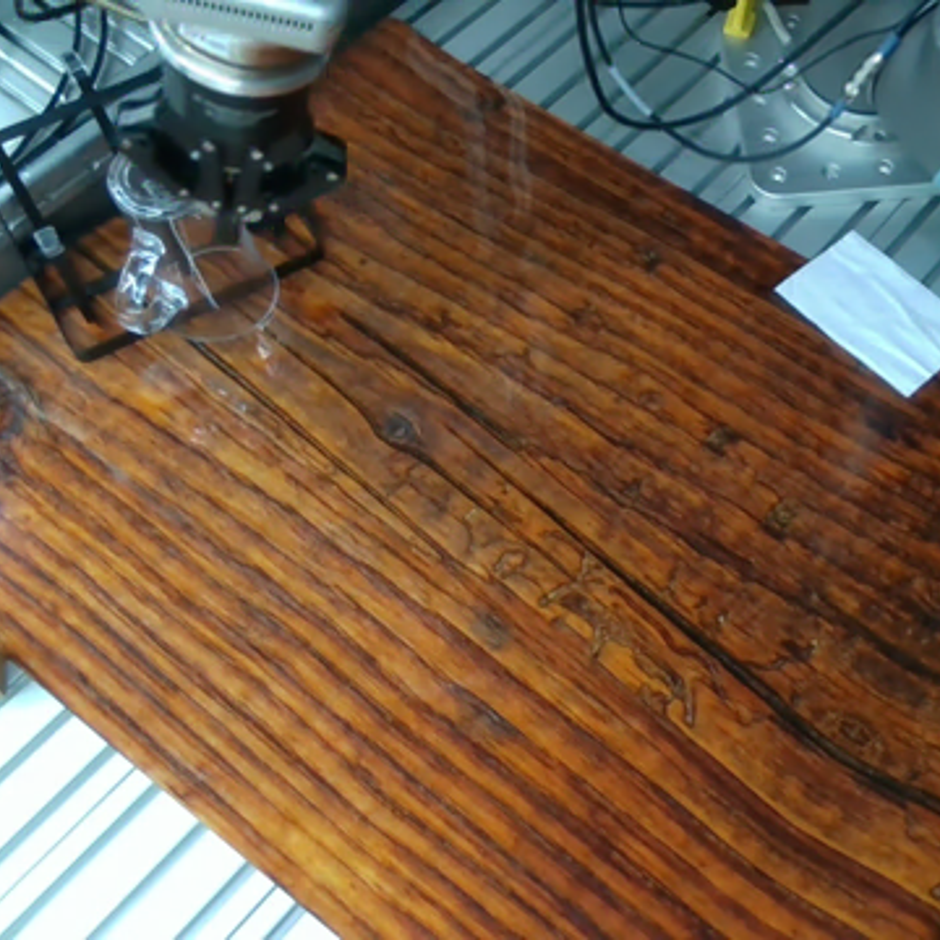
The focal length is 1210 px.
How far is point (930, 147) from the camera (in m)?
0.887
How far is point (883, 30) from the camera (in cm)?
90.0
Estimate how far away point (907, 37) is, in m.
0.887
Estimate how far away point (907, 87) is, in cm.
89.0
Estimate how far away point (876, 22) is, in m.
0.904
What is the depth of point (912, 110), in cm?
89.1
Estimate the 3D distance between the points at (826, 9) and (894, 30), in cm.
6.6
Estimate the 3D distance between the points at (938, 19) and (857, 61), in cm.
9.2
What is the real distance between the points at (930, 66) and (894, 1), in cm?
7.3
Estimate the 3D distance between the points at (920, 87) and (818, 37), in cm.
12.1
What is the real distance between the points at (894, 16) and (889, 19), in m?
0.004
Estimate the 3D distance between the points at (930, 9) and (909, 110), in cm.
7.4
